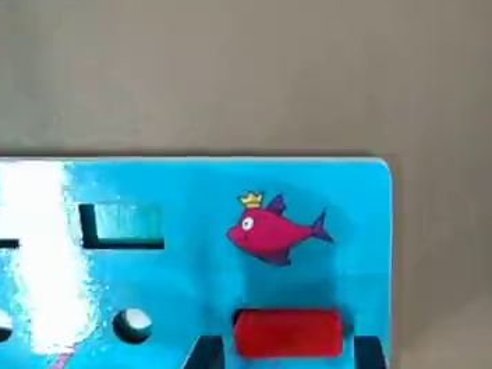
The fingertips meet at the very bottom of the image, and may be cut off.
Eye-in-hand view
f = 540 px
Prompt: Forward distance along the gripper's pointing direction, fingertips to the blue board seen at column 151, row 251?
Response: 1.5 cm or so.

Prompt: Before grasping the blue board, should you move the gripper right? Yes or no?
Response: no

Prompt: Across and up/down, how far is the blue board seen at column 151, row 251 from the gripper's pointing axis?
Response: You'd move 4.5 cm left and 2.8 cm up.

